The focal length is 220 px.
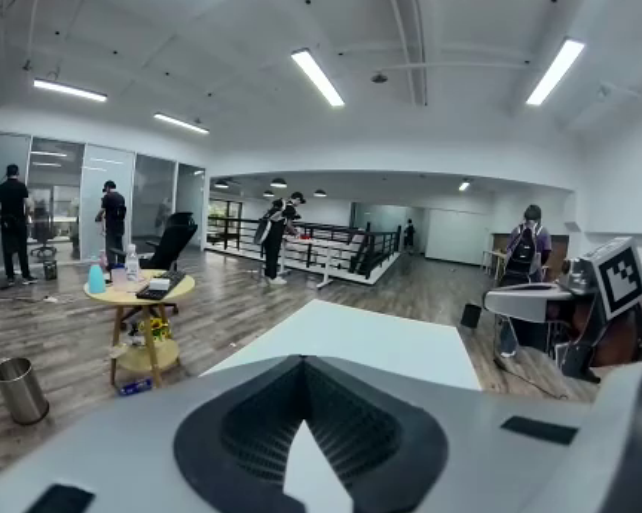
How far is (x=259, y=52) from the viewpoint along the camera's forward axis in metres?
2.622

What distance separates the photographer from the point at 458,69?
2409mm

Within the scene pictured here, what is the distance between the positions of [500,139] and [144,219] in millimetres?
7288

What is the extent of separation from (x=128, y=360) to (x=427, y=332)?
1524 millimetres

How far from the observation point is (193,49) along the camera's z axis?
239.7cm

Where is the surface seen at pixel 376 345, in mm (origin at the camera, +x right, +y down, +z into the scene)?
(177, 282, 683)

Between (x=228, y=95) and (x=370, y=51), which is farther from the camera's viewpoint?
(x=228, y=95)

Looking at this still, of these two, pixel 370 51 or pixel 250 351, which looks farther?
pixel 370 51

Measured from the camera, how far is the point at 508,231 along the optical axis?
5.253 m

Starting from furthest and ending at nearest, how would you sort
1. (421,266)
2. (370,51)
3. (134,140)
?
(421,266)
(134,140)
(370,51)

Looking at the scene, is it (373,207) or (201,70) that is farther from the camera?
(373,207)

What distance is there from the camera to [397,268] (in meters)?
5.883

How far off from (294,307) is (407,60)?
3.613 metres

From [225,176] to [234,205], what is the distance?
2.756 ft

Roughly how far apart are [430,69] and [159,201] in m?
5.944

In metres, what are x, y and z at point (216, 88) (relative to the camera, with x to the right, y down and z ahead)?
(-2.077, -3.412, 3.583)

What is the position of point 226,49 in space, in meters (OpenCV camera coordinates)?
(-1.401, -3.192, 2.500)

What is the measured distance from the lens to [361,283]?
4.264m

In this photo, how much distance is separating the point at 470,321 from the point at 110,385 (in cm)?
372.0

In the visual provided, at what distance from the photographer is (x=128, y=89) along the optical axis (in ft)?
9.639

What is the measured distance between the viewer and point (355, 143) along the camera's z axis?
395.1cm

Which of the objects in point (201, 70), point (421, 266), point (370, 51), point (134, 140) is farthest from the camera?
point (421, 266)

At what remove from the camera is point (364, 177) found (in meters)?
5.421
